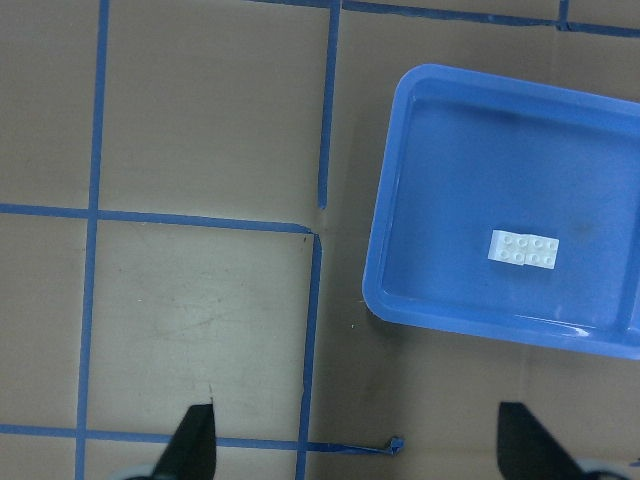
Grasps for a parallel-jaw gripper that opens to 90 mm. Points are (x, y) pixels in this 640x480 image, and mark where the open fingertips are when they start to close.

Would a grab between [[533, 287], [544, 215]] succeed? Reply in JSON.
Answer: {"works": true}

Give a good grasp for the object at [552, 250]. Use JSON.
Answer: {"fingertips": [[517, 272], [525, 225]]}

